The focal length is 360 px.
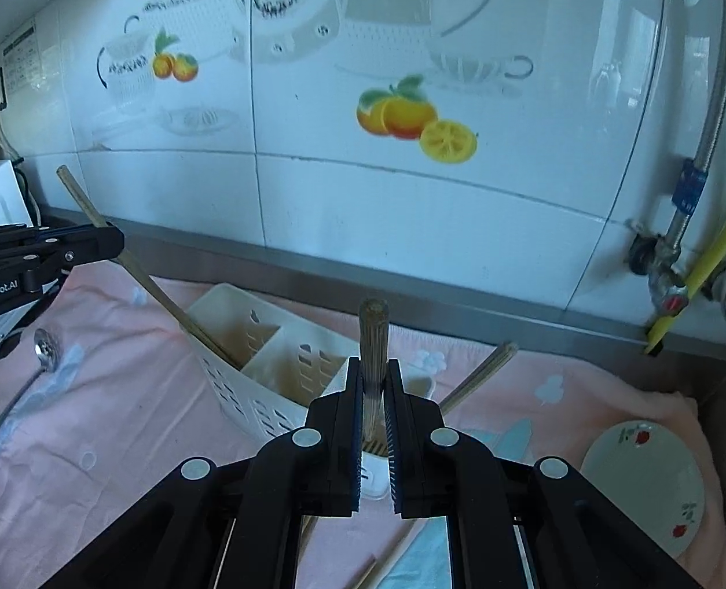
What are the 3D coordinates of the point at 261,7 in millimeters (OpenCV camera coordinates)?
(-85, -236, 214)

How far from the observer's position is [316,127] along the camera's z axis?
0.280 meters

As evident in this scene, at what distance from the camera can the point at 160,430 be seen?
0.322 meters

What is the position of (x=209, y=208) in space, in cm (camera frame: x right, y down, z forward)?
(-17.5, -9.6, 37.1)

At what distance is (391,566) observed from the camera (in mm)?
244

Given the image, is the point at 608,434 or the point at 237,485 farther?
the point at 608,434

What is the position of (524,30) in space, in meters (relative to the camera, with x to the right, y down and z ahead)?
(0.116, -0.188, 0.184)

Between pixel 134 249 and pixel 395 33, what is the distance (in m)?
0.417

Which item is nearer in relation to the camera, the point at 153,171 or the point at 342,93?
the point at 342,93

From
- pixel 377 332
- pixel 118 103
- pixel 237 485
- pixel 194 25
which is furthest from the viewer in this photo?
pixel 118 103

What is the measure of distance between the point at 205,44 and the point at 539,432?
0.523 meters

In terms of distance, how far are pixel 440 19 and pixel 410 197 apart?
0.156 meters

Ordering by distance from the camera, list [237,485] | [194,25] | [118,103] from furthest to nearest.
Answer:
[118,103]
[194,25]
[237,485]

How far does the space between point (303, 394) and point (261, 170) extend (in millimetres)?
214

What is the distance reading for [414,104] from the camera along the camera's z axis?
24.7 centimetres

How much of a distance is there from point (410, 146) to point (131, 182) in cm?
35.7

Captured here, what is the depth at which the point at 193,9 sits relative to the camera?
220 mm

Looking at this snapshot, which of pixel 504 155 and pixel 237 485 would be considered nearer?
pixel 237 485

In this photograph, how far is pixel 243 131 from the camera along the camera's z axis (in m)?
0.298

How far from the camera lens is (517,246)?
0.303 meters

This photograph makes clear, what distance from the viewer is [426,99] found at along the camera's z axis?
242 mm

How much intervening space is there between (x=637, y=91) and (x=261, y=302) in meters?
0.352

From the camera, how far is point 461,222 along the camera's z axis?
304mm
